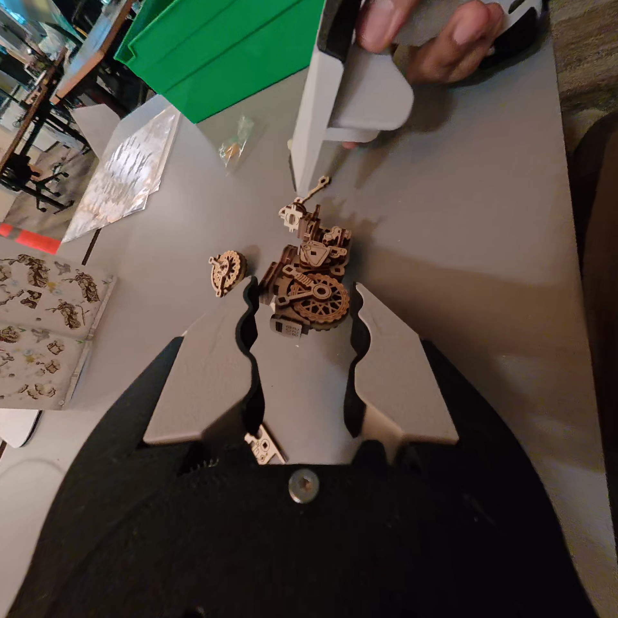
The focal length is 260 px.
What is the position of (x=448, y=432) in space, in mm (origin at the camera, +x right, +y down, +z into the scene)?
(34, 30, 64)

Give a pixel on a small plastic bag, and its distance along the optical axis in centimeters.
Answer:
[234, 147], 30.2 centimeters

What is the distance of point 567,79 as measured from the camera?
2.799 ft

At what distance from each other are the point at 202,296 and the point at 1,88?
6366 mm

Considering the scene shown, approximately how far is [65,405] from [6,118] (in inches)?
279.13

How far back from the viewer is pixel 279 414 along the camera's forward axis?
0.562 ft

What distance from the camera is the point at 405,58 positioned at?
0.213m

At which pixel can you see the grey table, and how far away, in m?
(435, 234), 0.159 m

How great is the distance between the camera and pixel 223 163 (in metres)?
0.311

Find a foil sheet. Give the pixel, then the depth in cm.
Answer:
(123, 173), 47.3 cm

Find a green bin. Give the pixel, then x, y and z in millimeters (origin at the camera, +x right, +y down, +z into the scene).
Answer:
(217, 50), at (-100, -283, 284)

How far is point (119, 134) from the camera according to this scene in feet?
1.875

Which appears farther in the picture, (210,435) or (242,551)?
(210,435)

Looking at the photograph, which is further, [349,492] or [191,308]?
[191,308]

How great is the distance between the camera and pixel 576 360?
11.2 cm

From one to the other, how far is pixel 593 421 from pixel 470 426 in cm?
8.4

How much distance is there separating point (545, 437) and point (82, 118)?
2.909 metres

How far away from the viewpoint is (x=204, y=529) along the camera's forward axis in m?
0.045

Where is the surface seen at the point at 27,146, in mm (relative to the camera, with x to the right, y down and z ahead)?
(-3557, -2054, 3273)

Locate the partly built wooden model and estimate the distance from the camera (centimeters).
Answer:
[307,277], 14.0 centimeters

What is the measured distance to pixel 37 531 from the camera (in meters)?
0.257

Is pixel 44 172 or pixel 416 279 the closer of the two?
pixel 416 279
